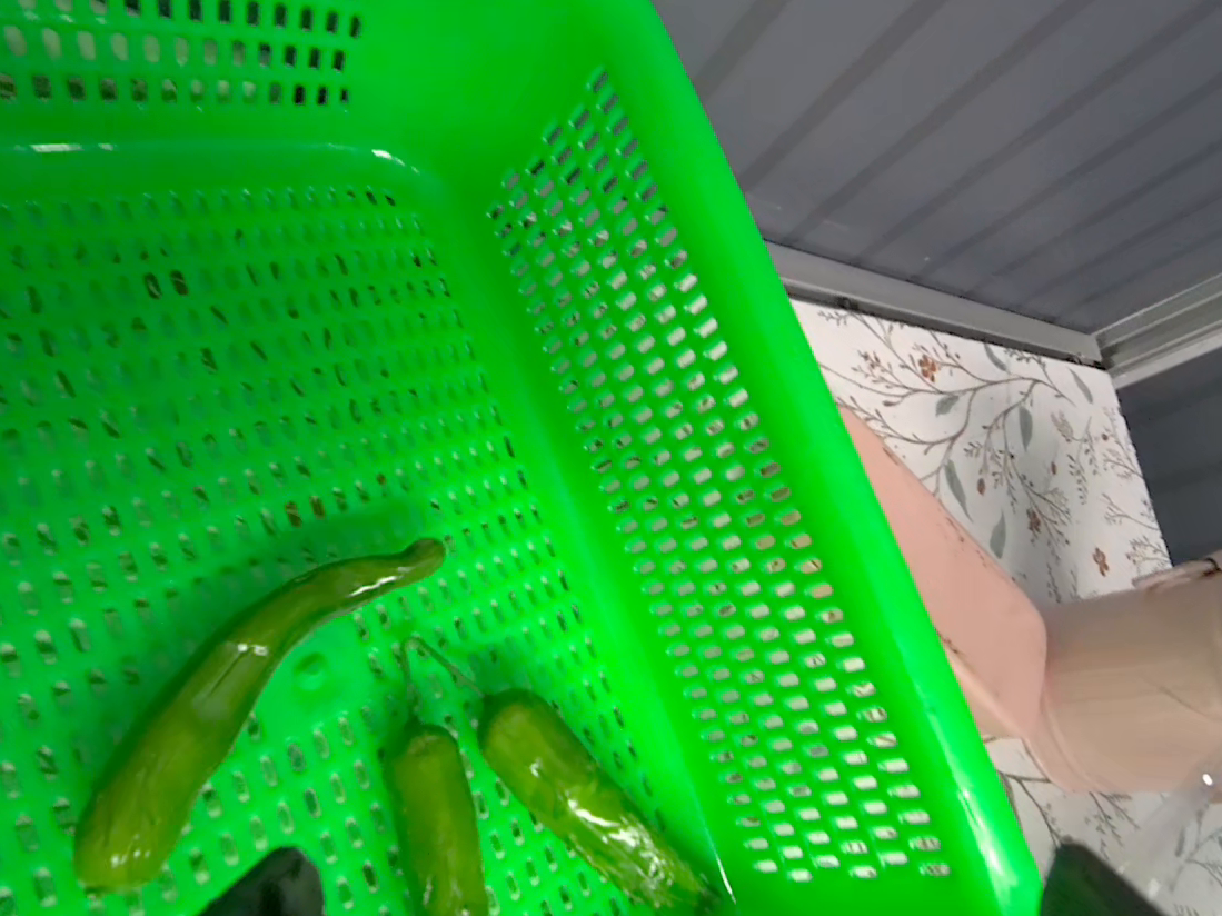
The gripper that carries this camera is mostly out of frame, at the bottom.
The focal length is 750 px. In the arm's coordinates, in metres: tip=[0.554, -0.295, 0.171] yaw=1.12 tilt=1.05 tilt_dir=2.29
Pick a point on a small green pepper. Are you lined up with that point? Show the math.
Small green pepper: pixel (136, 814)
Where the gripper would land if lowered straight down: (372, 867)
Gap right in the image ≈ -0.056 m
Gap up in the image ≈ 0.011 m
Image right, in the arm's axes = (cos(yaw), sin(yaw)) = (cos(1.12), sin(1.12)) = (0.436, 0.900)
Image up, in the arm's axes = (-sin(yaw), cos(yaw)) = (-0.900, 0.436)
Move = gap right * image right + gap up * image up = -0.056 * (0.436, 0.900) + 0.011 * (-0.900, 0.436) = (-0.034, -0.046) m
Goal = tip + move = (0.554, -0.295) + (-0.034, -0.046) = (0.520, -0.341) m
Distance to move = sqrt((-0.034)^2 + (-0.046)^2) = 0.057 m
Lined up (within 0.02 m)? 0.057 >= 0.02, so no
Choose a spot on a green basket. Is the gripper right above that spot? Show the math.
Green basket: pixel (158, 254)
Where the gripper would land if lowered straight down: (372, 867)
Gap right in the image ≈ -0.086 m
Gap up in the image ≈ 0.148 m
Image right, in the arm's axes = (cos(yaw), sin(yaw)) = (cos(1.12), sin(1.12)) = (0.436, 0.900)
Image up, in the arm's axes = (-sin(yaw), cos(yaw)) = (-0.900, 0.436)
Move = gap right * image right + gap up * image up = -0.086 * (0.436, 0.900) + 0.148 * (-0.900, 0.436) = (-0.171, -0.013) m
Goal = tip + move = (0.554, -0.295) + (-0.171, -0.013) = (0.383, -0.308) m
Distance to move = sqrt((-0.171)^2 + (-0.013)^2) = 0.171 m
Lined up (within 0.02 m)? 0.171 >= 0.02, so no
